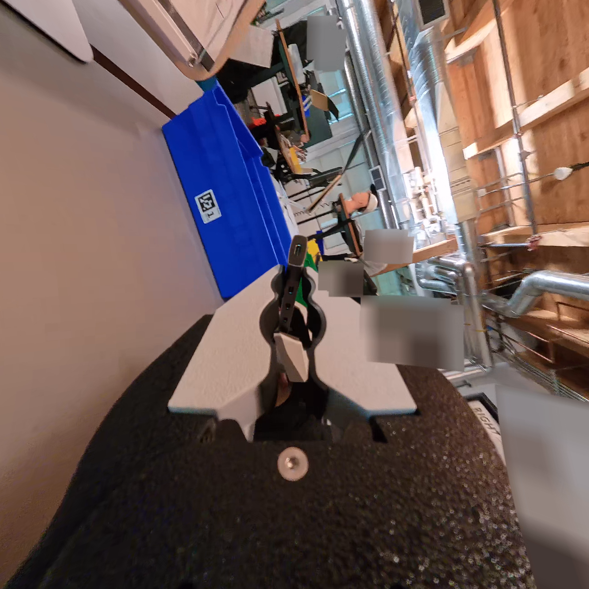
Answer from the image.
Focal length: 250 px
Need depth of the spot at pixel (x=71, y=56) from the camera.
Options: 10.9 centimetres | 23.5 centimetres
23.5 centimetres
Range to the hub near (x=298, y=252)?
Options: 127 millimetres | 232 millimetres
127 millimetres
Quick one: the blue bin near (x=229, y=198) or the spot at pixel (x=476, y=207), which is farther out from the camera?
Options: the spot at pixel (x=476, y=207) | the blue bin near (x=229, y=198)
the spot at pixel (x=476, y=207)
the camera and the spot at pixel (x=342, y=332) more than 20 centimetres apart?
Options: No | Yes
No
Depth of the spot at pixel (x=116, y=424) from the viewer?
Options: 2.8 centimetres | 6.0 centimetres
6.0 centimetres
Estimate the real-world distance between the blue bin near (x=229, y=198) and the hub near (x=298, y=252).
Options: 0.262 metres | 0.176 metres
0.262 metres
